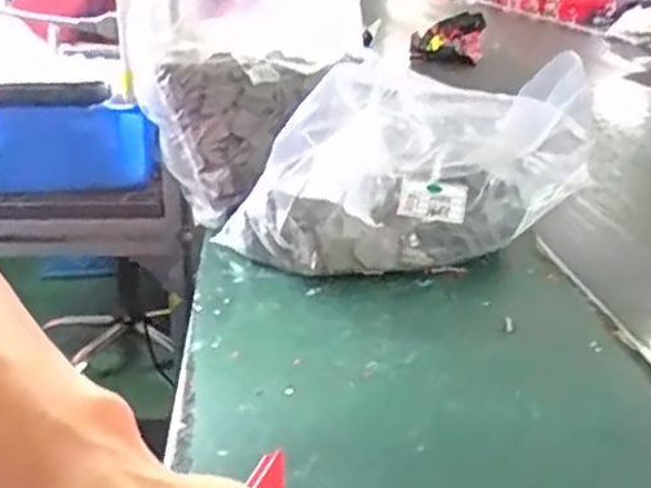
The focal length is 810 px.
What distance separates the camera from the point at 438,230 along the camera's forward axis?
59.9 cm

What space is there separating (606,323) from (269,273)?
0.245m

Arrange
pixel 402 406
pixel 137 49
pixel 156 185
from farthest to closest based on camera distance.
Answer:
pixel 156 185 > pixel 137 49 > pixel 402 406

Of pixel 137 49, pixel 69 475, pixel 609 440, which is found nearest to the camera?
pixel 69 475

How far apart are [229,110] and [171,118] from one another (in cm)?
5.1

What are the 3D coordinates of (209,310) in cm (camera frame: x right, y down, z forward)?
(-8.0, 4.6, 55.7)

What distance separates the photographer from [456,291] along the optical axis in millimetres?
577

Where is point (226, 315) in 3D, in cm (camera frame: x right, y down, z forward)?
(-6.8, 4.9, 55.3)

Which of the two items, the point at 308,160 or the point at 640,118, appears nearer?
the point at 308,160

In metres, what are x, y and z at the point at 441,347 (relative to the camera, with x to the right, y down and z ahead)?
(0.074, 0.067, 0.514)

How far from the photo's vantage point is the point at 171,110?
0.710 m

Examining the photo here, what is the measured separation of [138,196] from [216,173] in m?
0.109

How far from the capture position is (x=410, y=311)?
1.850 ft

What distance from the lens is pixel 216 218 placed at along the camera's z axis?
703 millimetres

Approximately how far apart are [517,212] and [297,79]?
0.239 meters

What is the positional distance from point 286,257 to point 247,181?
0.450ft

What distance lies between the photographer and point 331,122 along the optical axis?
568 millimetres

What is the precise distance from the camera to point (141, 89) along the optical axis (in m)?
0.718

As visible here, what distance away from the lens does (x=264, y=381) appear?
0.467m

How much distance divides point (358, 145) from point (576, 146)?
0.154 m

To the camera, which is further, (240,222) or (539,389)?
(240,222)

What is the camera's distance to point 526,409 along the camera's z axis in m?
0.440
